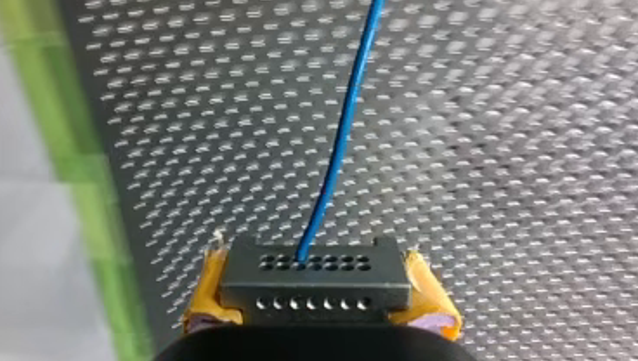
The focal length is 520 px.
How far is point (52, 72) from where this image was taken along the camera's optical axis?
416 mm

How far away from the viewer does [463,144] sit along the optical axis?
41.1 centimetres

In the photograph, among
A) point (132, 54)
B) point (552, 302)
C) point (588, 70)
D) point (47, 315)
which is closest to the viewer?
point (588, 70)

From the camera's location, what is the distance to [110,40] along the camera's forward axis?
40.1cm

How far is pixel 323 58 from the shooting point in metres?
0.391

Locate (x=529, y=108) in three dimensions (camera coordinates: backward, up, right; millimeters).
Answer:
(-395, 53, 157)

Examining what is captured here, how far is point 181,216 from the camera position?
468mm

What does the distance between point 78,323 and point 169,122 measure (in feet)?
0.881

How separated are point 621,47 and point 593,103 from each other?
41 mm

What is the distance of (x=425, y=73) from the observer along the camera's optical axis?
1.275 ft

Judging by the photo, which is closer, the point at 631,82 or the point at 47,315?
the point at 631,82

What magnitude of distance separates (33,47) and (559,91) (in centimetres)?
40.0

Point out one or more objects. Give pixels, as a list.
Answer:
- connector (316, 280)

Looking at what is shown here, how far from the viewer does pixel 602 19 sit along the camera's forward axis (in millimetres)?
361

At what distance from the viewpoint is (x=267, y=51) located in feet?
1.286

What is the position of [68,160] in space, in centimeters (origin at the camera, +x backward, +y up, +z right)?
(-45.2, 1.7, -21.8)

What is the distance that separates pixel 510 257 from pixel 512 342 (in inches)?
3.93

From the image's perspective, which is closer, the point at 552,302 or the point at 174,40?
the point at 174,40
